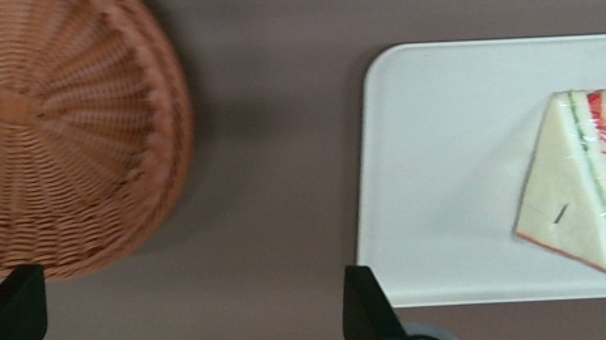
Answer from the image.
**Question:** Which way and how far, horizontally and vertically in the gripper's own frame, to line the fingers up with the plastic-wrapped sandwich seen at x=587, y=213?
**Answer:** 11.1 inches to the right; 2.5 inches down

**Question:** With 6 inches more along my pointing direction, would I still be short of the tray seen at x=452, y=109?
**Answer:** yes

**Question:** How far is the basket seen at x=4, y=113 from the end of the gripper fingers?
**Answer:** 12.6 inches

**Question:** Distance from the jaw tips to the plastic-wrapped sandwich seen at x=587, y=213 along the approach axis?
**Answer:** 8.4 inches

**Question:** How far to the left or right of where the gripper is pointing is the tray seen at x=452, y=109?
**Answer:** 7.8 inches to the right

